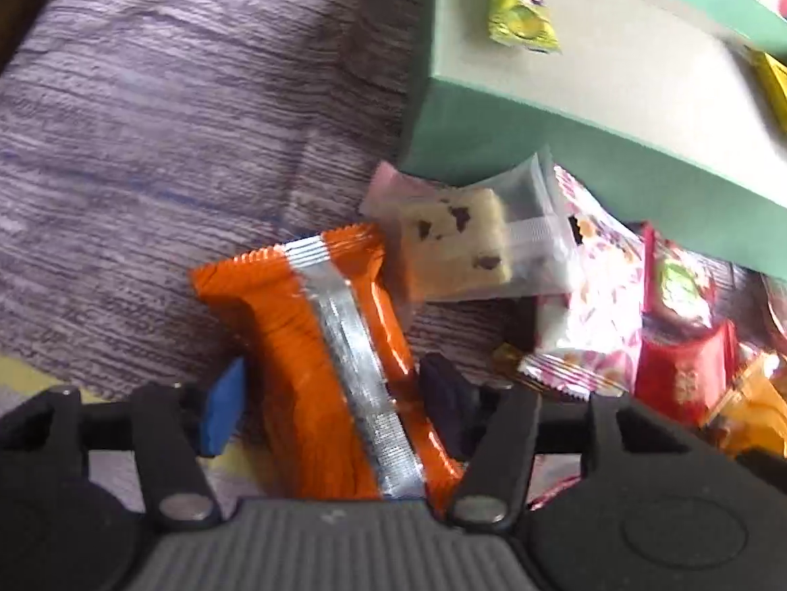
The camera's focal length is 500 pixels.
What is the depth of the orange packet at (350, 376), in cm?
14.5
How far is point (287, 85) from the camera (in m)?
0.223
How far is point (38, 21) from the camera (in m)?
0.231
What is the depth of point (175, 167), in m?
0.200
